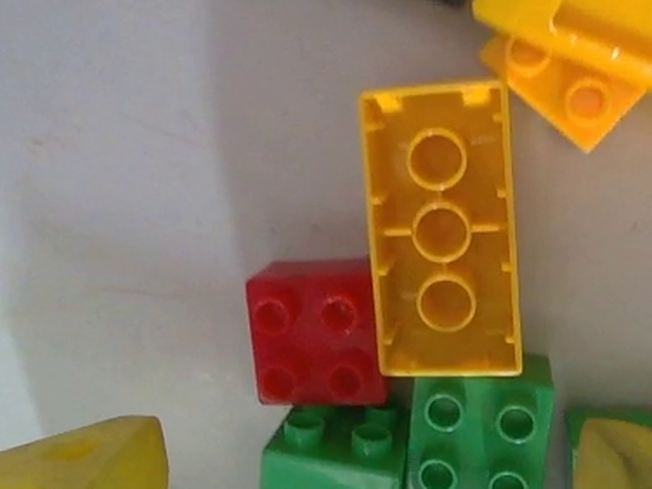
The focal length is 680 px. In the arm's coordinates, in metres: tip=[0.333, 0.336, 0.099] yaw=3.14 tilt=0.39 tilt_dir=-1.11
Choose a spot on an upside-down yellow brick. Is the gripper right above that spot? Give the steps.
Upside-down yellow brick: at (441, 226)
Going straight down, the gripper lands at: (419, 324)
Offset right in the picture ≈ 0.004 m
Offset up in the picture ≈ 0.023 m
Picture right, in the arm's axes = (cos(yaw), sin(yaw)) = (cos(3.14), sin(3.14)) = (-1.000, 0.002)
Picture up, in the arm's axes = (-sin(yaw), cos(yaw)) = (-0.002, -1.000)
Move = offset right * picture right + offset up * picture up = 0.004 * (-1.000, 0.002) + 0.023 * (-0.002, -1.000) = (-0.004, -0.023) m
New position = tip + move = (0.333, 0.336) + (-0.004, -0.023) = (0.329, 0.313) m
Distance to move = sqrt((-0.004)^2 + (-0.023)^2) = 0.023 m
Lined up (within 0.02 m)? 0.023 >= 0.02, so no
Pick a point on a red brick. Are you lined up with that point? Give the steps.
Red brick: at (314, 332)
Going straight down, the gripper lands at: (419, 324)
Offset right in the picture ≈ -0.025 m
Offset up in the picture ≈ -0.003 m
Picture right, in the arm's axes = (cos(yaw), sin(yaw)) = (cos(3.14), sin(3.14)) = (-1.000, 0.002)
Picture up, in the arm's axes = (-sin(yaw), cos(yaw)) = (-0.002, -1.000)
Move = offset right * picture right + offset up * picture up = -0.025 * (-1.000, 0.002) + (-0.003) * (-0.002, -1.000) = (0.025, 0.003) m
New position = tip + move = (0.333, 0.336) + (0.025, 0.003) = (0.358, 0.339) m
Distance to move = sqrt(0.025^2 + 0.003^2) = 0.025 m
Lined up (within 0.02 m)? 0.025 >= 0.02, so no
